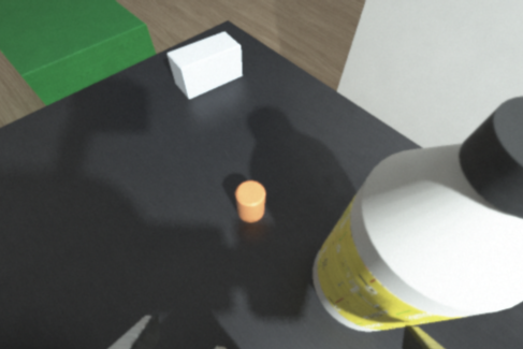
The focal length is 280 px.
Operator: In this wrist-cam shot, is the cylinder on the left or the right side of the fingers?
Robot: left
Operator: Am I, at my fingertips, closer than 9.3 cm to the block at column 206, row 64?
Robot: no
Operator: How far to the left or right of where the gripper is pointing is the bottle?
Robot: right: 5 cm
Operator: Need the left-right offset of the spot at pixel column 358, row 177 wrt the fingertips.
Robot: right: 7 cm
